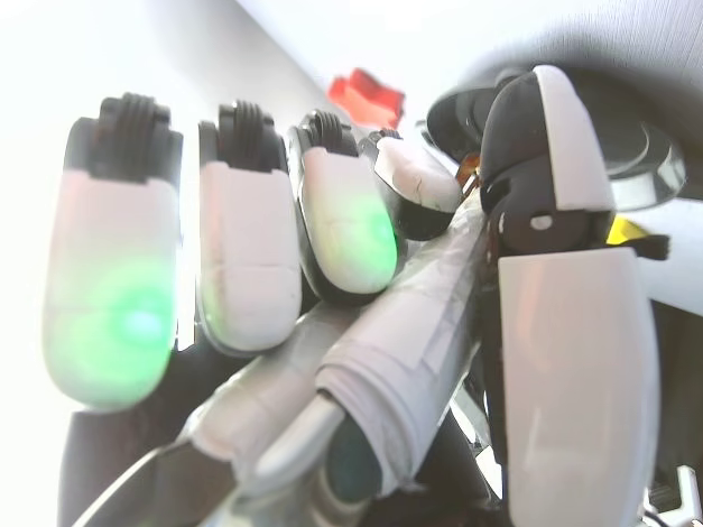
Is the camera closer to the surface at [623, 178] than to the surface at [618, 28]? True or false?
false
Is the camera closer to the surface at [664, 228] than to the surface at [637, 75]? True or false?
false
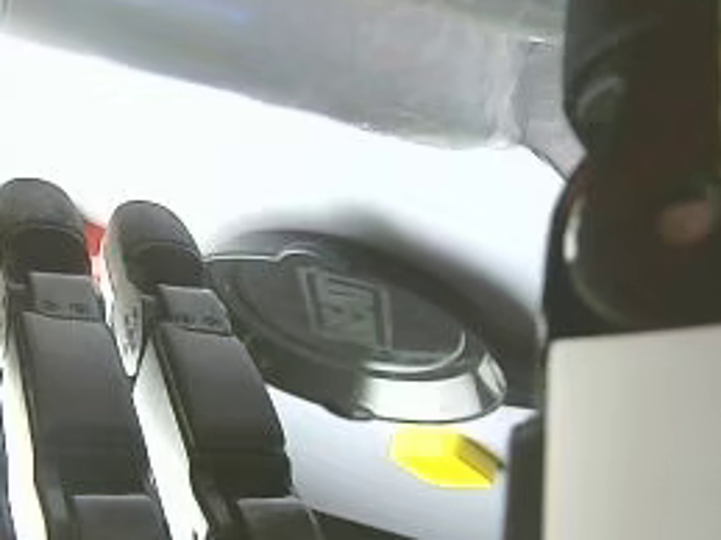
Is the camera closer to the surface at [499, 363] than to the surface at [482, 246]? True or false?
false
